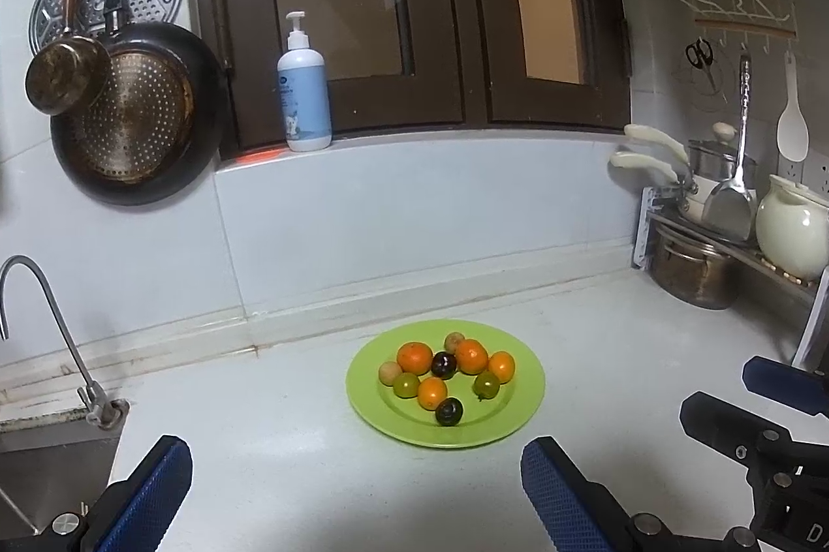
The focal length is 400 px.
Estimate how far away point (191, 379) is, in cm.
49.9
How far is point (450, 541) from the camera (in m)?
0.28
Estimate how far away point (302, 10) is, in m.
0.42
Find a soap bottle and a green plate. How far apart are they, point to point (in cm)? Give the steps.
Soap bottle: at (304, 90), depth: about 41.8 cm
Green plate: at (523, 403), depth: about 37.8 cm
Offset in the image plane: about 42.9 cm
Depth offset = 41.8 - 37.8 = 4.0 cm
Total distance = sqrt(offset in the image plane^2 + depth offset^2) = sqrt(42.9^2 + 4.0^2) = 43.1 cm
